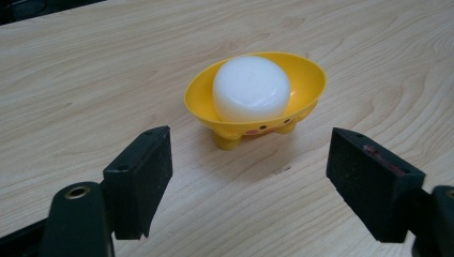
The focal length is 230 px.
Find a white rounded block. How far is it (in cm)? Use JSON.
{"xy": [250, 89], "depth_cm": 18.3}
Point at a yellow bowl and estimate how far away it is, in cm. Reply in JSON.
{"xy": [305, 80], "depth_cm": 22.1}
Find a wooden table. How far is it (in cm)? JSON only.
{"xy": [80, 80], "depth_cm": 26.7}
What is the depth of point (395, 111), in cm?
25.9
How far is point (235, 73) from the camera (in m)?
0.191
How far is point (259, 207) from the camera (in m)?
0.201
